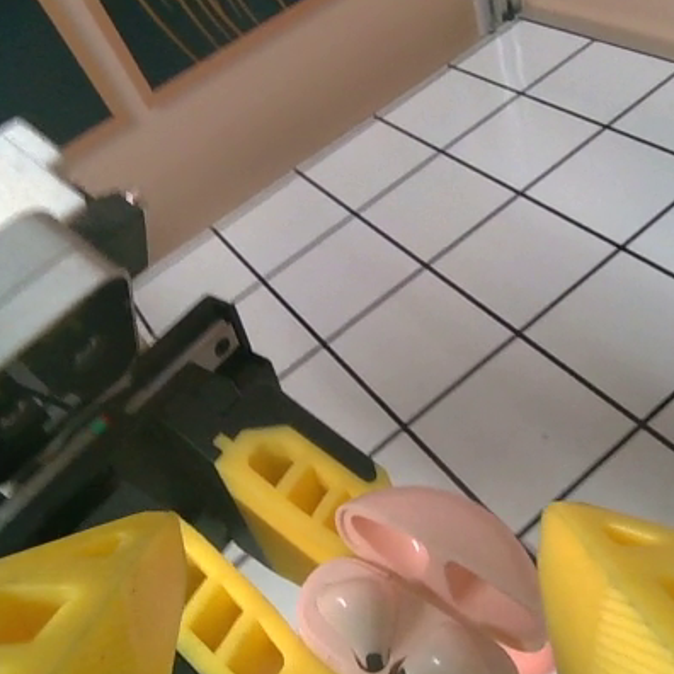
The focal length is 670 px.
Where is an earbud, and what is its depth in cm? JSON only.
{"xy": [356, 606], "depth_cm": 13.1}
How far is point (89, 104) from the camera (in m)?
0.60
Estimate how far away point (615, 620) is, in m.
0.07
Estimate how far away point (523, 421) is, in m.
0.41
